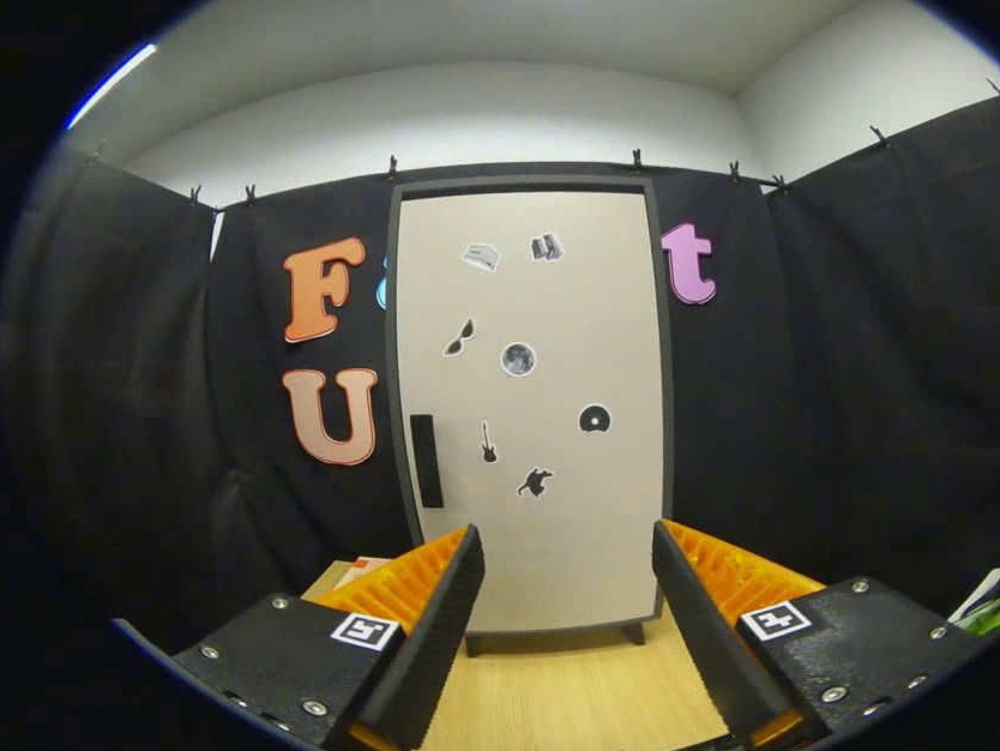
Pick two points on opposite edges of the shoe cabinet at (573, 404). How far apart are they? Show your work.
Physical size ≈ 32.0 cm
Endpoints: (398, 404), (672, 404)
Size in pixels = 672 - 398 = 274 px
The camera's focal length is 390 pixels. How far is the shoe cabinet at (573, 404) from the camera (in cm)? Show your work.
Depth = focal length · physical size / size in pixels = 390 · 32.0 / 274 = 45.5 cm
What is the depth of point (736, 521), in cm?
102.8
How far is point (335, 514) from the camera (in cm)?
86.2
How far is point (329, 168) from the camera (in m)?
0.971
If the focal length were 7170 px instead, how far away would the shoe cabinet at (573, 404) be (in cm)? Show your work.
Depth = focal length · physical size / size in pixels = 7170 · 32.0 / 274 = 837.4 cm
